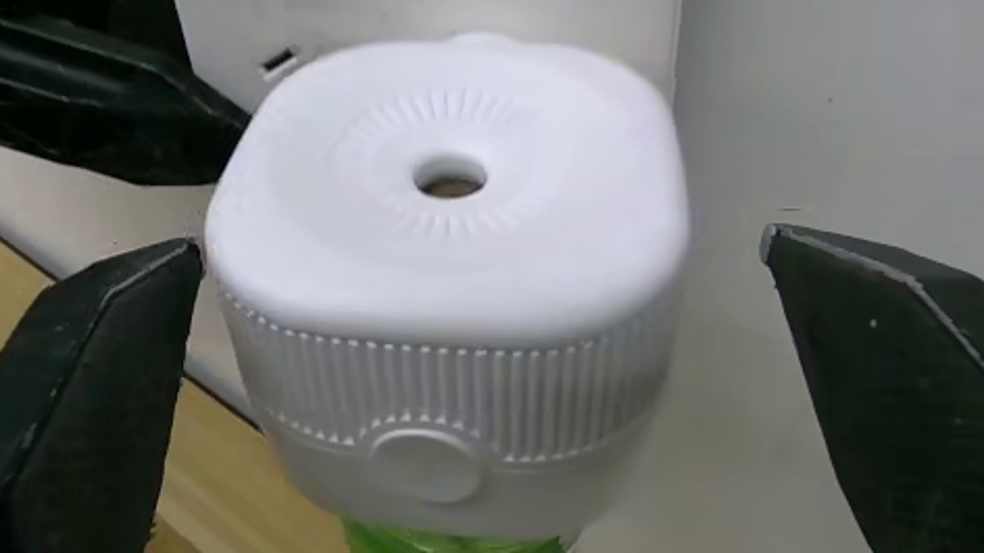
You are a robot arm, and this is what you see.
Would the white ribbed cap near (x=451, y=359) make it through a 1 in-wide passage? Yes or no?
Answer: No.
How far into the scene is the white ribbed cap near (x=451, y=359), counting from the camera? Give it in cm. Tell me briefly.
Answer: In this image, the depth of the white ribbed cap near (x=451, y=359) is roughly 8.5 cm.
